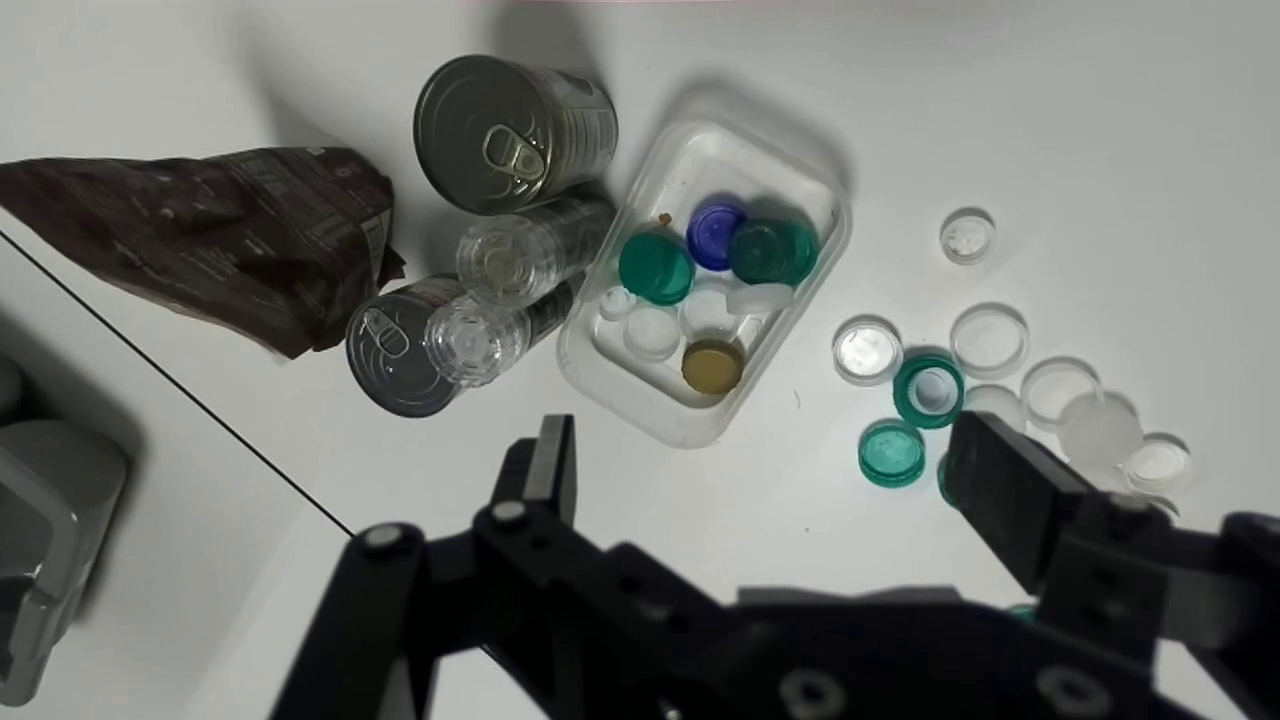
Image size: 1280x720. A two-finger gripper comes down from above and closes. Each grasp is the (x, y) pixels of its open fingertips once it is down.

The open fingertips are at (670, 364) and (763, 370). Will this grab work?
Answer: Yes

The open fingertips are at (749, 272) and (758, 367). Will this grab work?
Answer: No

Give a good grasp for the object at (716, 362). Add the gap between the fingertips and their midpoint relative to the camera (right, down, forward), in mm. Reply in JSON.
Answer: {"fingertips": [[710, 316], [724, 406]], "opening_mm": 62, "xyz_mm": [57, 2, 443]}

